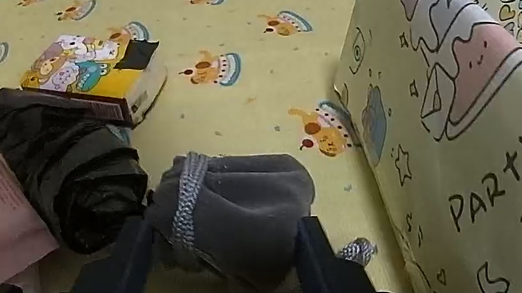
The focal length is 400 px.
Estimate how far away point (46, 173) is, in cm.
14.1
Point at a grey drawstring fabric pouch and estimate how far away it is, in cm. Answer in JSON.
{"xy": [225, 216], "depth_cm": 11.6}
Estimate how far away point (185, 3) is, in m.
0.32
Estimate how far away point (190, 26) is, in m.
0.29
